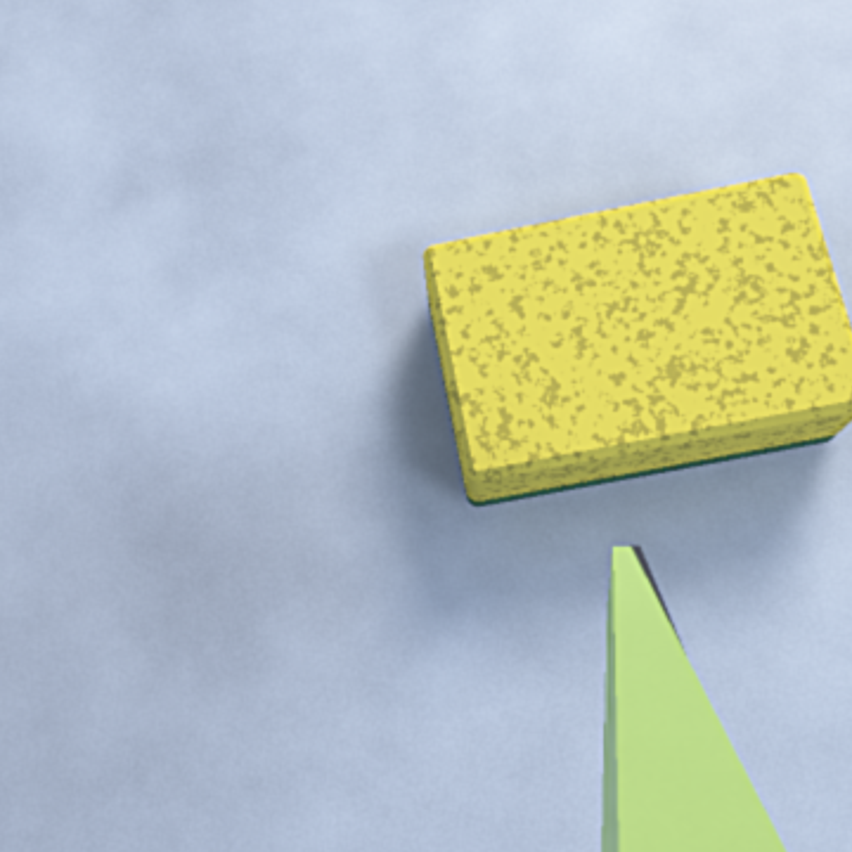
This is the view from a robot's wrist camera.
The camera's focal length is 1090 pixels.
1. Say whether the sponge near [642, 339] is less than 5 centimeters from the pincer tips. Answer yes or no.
No
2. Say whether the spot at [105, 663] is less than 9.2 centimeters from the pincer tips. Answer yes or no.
No
